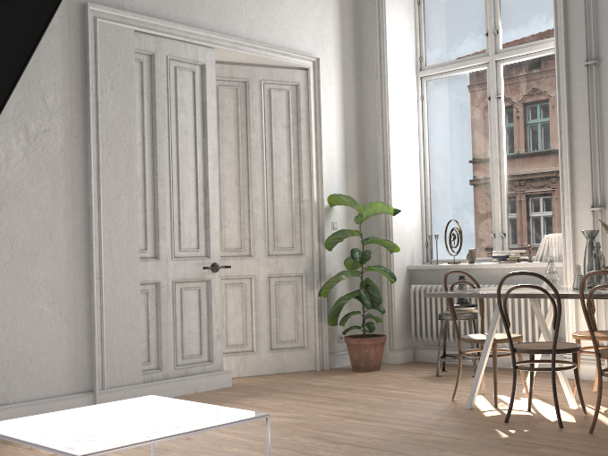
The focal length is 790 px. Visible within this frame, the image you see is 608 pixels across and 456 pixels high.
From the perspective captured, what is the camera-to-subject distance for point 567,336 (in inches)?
248

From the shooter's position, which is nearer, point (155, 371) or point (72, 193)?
point (72, 193)

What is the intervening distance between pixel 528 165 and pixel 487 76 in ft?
3.17

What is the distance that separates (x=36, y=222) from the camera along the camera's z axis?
554cm

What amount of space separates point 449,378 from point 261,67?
324 cm

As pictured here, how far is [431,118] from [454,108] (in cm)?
29

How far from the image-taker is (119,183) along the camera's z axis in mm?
6006

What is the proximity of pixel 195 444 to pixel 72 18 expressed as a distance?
3.18 metres

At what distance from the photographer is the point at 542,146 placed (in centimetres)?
705

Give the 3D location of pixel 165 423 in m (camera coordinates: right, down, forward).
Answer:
(-0.55, 0.77, 3.18)

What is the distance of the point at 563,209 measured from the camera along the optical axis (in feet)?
20.8

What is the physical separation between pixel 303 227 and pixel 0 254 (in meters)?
2.83

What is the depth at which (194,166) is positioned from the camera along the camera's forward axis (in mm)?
6542

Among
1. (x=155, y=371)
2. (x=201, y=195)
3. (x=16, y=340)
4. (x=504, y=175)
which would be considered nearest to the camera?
(x=16, y=340)

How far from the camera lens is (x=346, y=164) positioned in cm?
776

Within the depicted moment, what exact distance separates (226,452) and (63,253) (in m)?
2.12

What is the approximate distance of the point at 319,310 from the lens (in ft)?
24.3

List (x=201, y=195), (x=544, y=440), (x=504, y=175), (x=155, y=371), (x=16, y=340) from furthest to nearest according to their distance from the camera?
(x=504, y=175) → (x=201, y=195) → (x=155, y=371) → (x=16, y=340) → (x=544, y=440)

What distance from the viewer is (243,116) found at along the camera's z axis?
724cm

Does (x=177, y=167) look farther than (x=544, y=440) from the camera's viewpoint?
Yes

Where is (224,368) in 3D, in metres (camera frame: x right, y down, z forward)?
(-0.70, 1.24, 7.04)

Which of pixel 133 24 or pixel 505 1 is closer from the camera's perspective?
pixel 133 24

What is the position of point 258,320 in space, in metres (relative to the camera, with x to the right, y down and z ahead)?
(-0.41, 0.83, 7.17)
